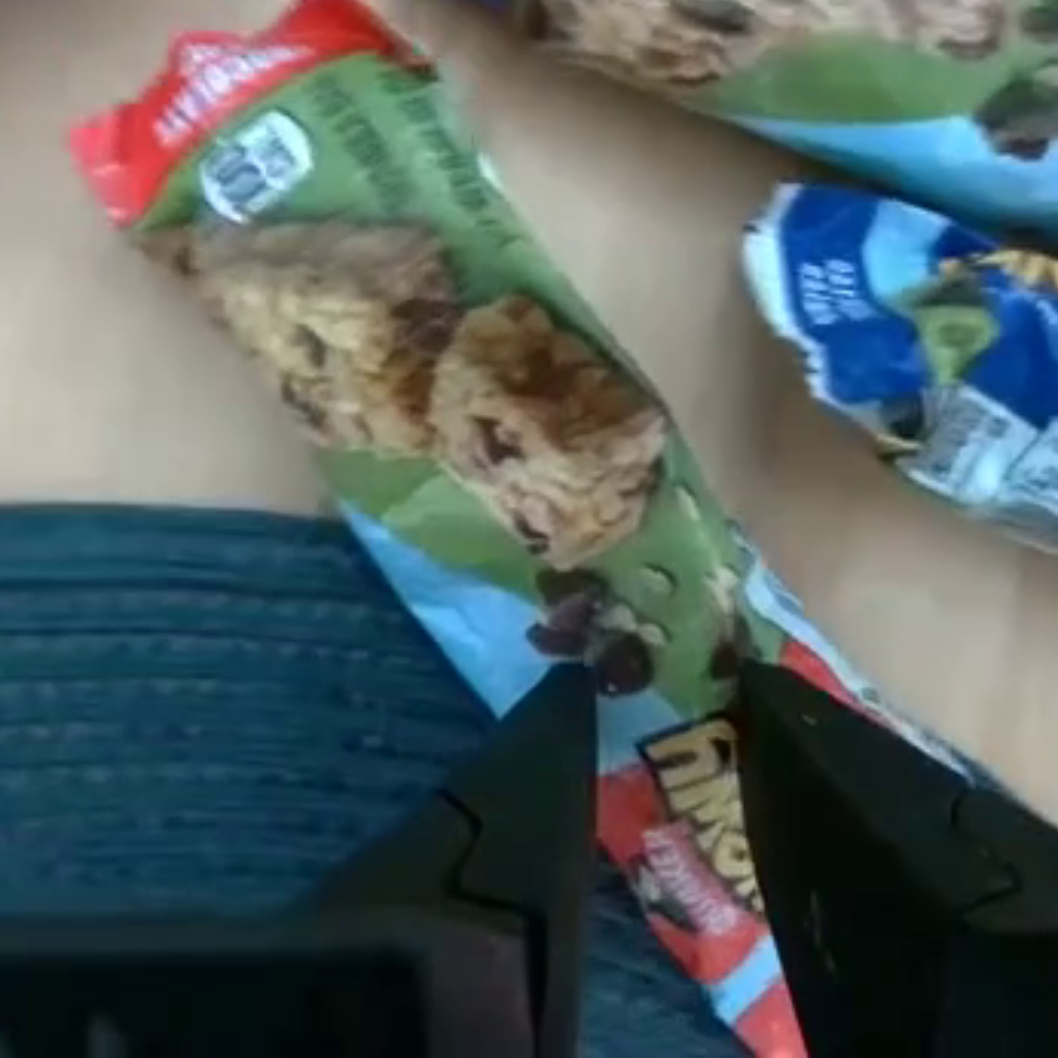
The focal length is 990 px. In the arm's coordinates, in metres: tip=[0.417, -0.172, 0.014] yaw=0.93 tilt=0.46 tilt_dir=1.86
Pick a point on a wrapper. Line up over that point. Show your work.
Wrapper: pixel (1044, 395)
Going straight down, the gripper lands at: (658, 690)
Gap right in the picture ≈ 0.043 m
Gap up in the picture ≈ 0.032 m
Picture right, in the arm's axes = (cos(yaw), sin(yaw)) = (cos(0.93), sin(0.93)) = (0.598, 0.802)
Picture up, in the arm's axes = (-sin(yaw), cos(yaw)) = (-0.802, 0.598)
Move = gap right × picture right + gap up × picture up = 0.043 × (0.598, 0.802) + 0.032 × (-0.802, 0.598) = (0.000, 0.054) m
Goal = tip + move = (0.417, -0.172) + (0.000, 0.054) = (0.417, -0.118) m
Length of the move = √(0.000² + 0.054²) = 0.054 m
Lined up before the move (within 0.02 m)? 0.054 ≥ 0.02, so no
